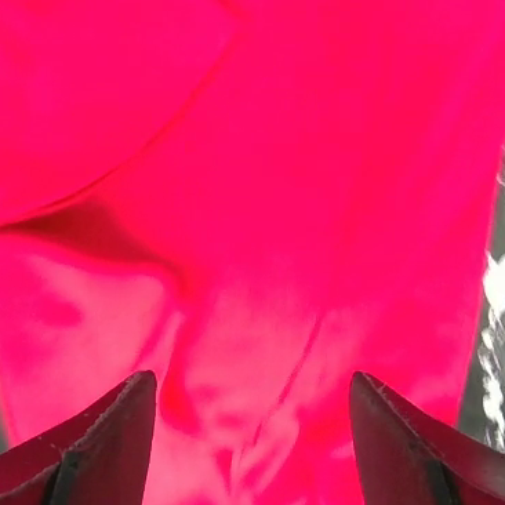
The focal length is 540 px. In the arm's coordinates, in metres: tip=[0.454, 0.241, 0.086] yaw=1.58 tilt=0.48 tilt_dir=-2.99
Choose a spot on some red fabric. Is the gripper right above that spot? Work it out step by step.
Red fabric: at (215, 184)
Where the gripper would land: (265, 299)
Gap right in the picture ≈ -0.018 m
Gap up in the picture ≈ 0.044 m
Picture right, in the arm's axes = (cos(yaw), sin(yaw)) = (cos(1.58), sin(1.58)) = (-0.009, 1.000)
Picture up, in the arm's axes = (-sin(yaw), cos(yaw)) = (-1.000, -0.009)
Move = gap right × picture right + gap up × picture up = -0.018 × (-0.009, 1.000) + 0.044 × (-1.000, -0.009) = (-0.044, -0.018) m
Goal = tip + move = (0.454, 0.241) + (-0.044, -0.018) = (0.410, 0.223) m
Length of the move = √((-0.044)² + (-0.018)²) = 0.048 m
Lined up (within 0.02 m)? 0.048 ≥ 0.02, so no
